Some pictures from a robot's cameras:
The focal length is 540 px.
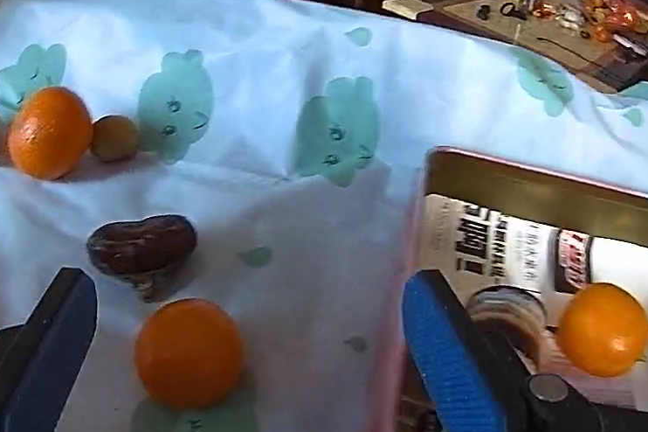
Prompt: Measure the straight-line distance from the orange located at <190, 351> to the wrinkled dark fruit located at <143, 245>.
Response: Estimated: 4.9cm.

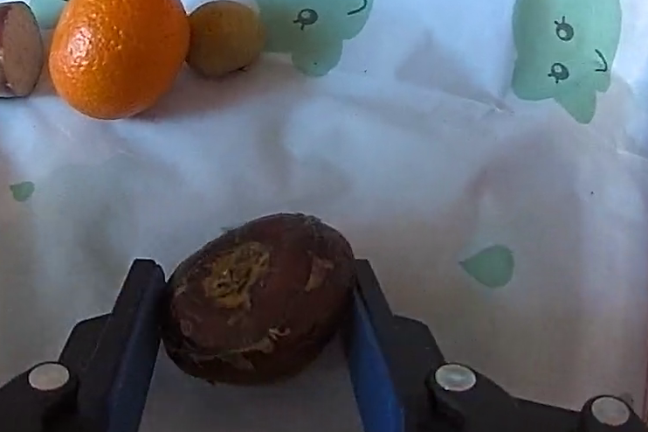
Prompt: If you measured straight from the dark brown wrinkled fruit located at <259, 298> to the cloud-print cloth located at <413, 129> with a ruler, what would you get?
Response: About 7.9cm apart.

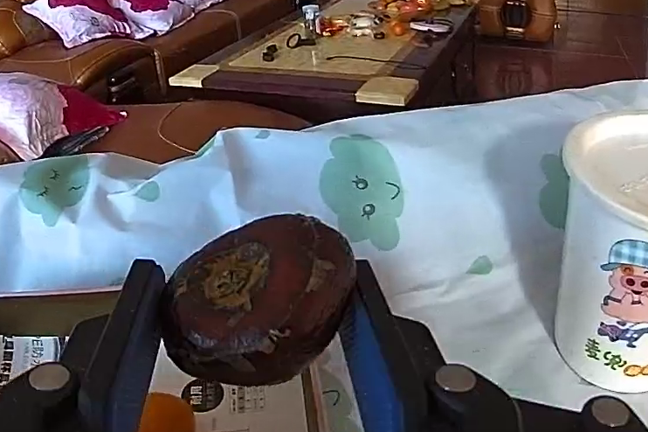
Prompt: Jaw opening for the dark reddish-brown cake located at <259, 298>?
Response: 4.1cm

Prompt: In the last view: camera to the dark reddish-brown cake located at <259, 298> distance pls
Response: Estimated at 9.9cm.

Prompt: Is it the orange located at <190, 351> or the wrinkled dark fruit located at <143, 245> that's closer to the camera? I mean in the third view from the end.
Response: Going with the orange.

